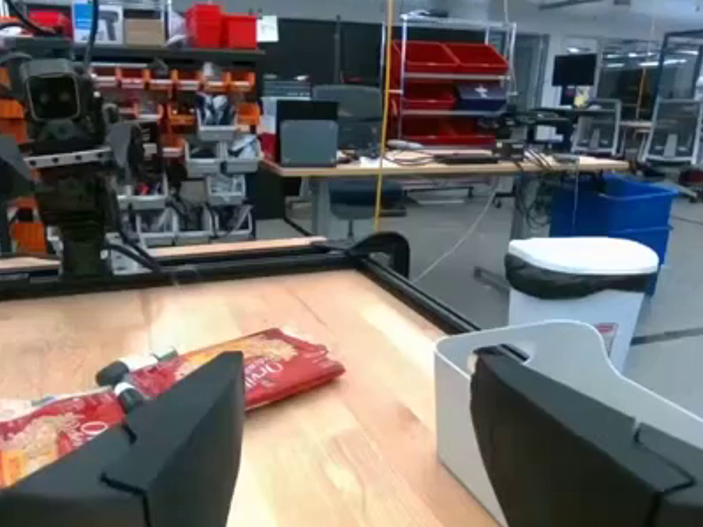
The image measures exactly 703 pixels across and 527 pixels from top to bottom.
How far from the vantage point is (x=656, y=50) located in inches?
207.22

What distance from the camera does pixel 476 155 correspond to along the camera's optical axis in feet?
8.925

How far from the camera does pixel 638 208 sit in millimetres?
2830

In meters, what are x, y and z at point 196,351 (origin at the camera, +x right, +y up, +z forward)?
(-0.143, -0.081, 0.515)

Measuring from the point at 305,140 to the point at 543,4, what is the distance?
3.833 metres

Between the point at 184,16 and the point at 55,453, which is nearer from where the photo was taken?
the point at 55,453

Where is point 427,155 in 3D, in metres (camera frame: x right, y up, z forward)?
(0.336, 0.484, 2.650)

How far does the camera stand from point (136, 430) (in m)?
0.070

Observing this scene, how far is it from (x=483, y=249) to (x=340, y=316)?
3.140 metres

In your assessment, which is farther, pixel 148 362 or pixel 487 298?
pixel 487 298

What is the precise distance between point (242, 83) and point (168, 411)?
2.213 meters

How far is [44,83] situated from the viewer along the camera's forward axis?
1.649 ft

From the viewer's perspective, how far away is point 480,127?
3.761 m

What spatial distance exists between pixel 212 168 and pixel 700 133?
459.7 cm

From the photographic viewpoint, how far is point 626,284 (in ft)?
5.688

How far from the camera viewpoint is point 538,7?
5117mm

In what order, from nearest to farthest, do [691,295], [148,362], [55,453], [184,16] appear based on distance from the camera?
[55,453] < [148,362] < [184,16] < [691,295]

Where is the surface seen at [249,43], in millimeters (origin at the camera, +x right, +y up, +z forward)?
(-382, 816, 2122)

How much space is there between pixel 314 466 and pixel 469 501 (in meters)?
0.101

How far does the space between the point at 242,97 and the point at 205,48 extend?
0.222 m

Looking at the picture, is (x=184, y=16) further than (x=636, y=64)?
No

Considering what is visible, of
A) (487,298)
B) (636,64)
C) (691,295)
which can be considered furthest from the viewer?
(636,64)

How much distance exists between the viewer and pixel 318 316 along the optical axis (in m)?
0.633
